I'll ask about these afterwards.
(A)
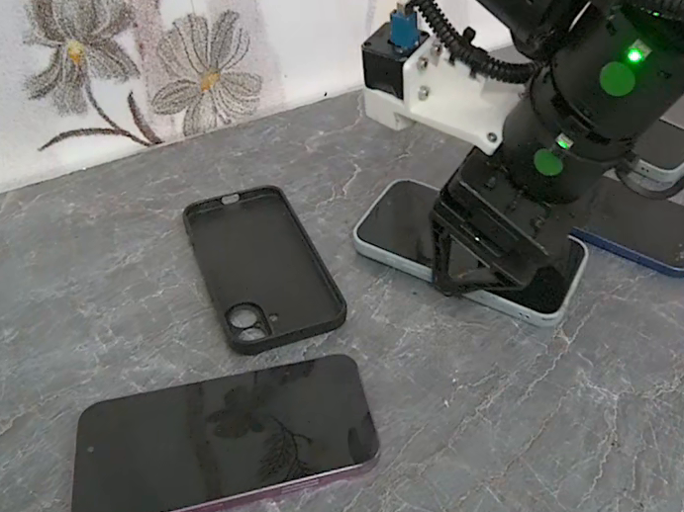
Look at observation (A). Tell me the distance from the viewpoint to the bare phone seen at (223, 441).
33.5 centimetres.

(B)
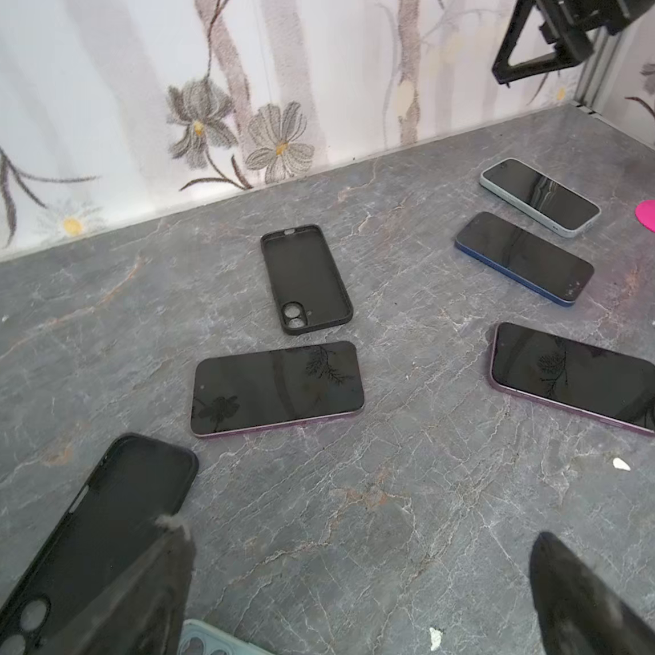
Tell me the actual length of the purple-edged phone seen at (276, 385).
14.6 centimetres.

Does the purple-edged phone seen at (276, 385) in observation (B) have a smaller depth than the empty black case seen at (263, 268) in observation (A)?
Yes.

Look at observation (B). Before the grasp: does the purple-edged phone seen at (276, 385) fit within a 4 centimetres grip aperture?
No.

